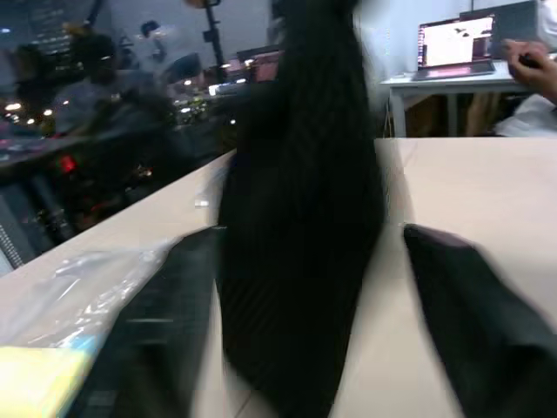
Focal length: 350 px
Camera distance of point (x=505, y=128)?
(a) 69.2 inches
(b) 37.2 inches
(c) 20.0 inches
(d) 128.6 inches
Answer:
(b) 37.2 inches
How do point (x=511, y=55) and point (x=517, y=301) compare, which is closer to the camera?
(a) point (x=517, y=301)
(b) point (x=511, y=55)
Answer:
(a) point (x=517, y=301)
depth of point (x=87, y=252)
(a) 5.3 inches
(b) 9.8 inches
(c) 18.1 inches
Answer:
(c) 18.1 inches
